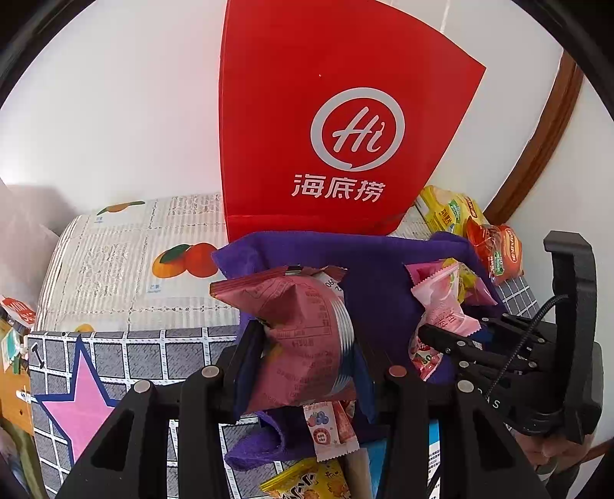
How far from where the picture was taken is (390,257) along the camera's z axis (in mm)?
277

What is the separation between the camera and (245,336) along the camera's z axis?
94 mm

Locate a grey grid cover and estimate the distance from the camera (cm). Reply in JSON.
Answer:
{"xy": [115, 357], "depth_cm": 16.0}

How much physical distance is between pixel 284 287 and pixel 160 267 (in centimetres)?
20.3

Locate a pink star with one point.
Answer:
[77,407]

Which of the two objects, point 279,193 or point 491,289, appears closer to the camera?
point 279,193

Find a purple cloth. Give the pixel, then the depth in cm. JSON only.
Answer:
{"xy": [376, 292], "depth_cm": 25.9}

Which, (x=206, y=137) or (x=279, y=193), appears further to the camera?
(x=206, y=137)

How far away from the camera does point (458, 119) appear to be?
15.9 centimetres

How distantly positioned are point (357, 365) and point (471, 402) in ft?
0.154

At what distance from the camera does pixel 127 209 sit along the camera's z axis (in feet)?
0.875

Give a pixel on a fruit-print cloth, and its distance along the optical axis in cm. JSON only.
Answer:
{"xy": [146, 253], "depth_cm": 23.8}

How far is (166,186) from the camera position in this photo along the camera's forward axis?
28.4 cm

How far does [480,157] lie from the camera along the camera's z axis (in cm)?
35.7

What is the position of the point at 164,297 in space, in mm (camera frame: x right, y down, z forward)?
(-144, 32, 214)

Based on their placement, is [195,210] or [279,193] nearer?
[279,193]

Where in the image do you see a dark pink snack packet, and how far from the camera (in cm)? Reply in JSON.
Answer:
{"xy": [303, 330], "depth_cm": 9.3}

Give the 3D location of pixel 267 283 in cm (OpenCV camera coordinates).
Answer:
(-1.6, 0.7, 10.2)

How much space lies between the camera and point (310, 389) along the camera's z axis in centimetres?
8.7

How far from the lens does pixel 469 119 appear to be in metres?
0.279

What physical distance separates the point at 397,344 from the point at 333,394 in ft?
0.528

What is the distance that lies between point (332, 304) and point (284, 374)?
3.5cm
